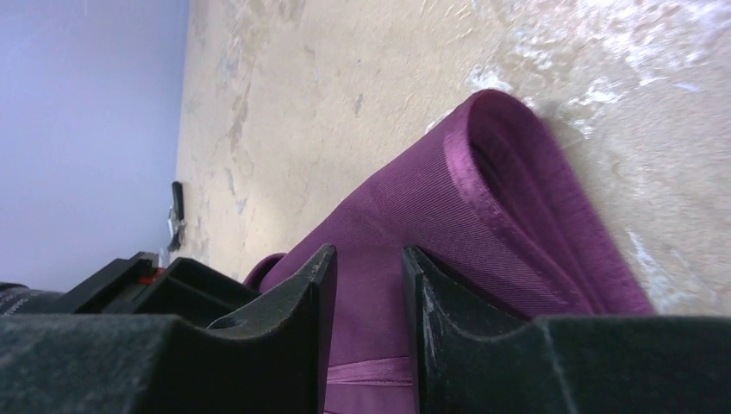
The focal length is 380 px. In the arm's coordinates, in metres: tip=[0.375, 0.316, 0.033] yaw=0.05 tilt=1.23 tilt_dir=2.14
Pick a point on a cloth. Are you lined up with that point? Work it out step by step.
Cloth: pixel (476, 197)
Spot straight below the gripper: (380, 251)
Offset right in the image ≈ 0.059 m
Offset up in the image ≈ 0.016 m
Image right, in the arm's axes = (cos(yaw), sin(yaw)) = (cos(0.05), sin(0.05)) = (0.999, 0.050)
Image up, in the arm's axes = (-sin(yaw), cos(yaw)) = (-0.050, 0.999)
Move = offset right × image right + offset up × image up = 0.059 × (0.999, 0.050) + 0.016 × (-0.050, 0.999) = (0.058, 0.019) m
Target = tip + move = (0.375, 0.316) + (0.058, 0.019) = (0.433, 0.335) m
Length of the move = √(0.058² + 0.019²) = 0.061 m
Lined up (within 0.02 m)? 0.061 ≥ 0.02, so no
